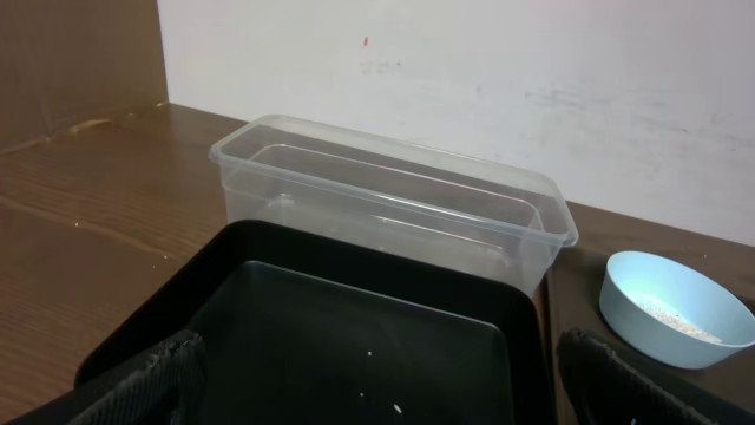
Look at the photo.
From the hand's current position, the black bin at (353,319) is to the left.
Along the tool axis, the black bin at (353,319) sits beyond the tool tip by 0.181 m.
